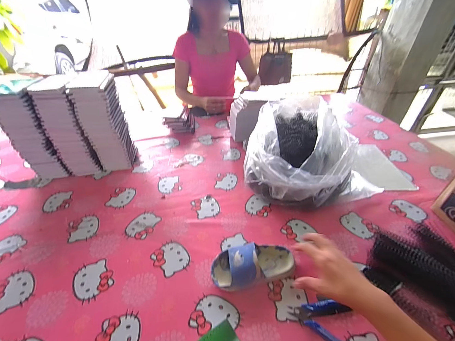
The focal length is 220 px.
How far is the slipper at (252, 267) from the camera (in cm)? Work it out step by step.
Opposite edges: (211, 276), (292, 254)
Actual size across the view ≈ 17.7 cm
Apparent size = √((292 − 211)² + (276 − 254)²) = 84 px
Distance = focal length × actual size / apparent size = 220 × 17.7 / 84 = 46.4 cm
